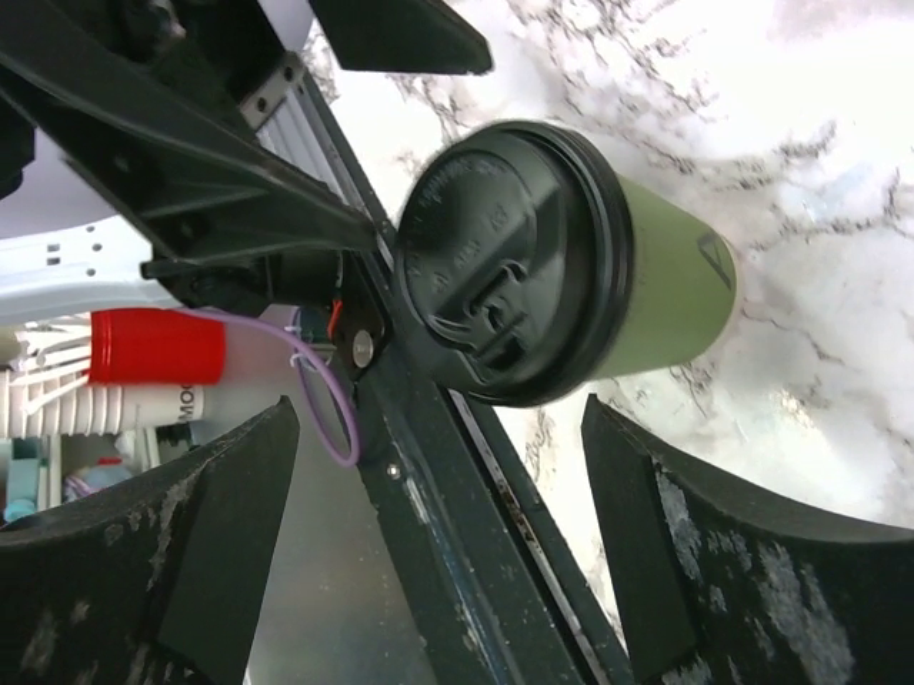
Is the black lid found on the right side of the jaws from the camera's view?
Yep
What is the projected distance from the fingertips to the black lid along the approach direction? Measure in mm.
40 mm or so.
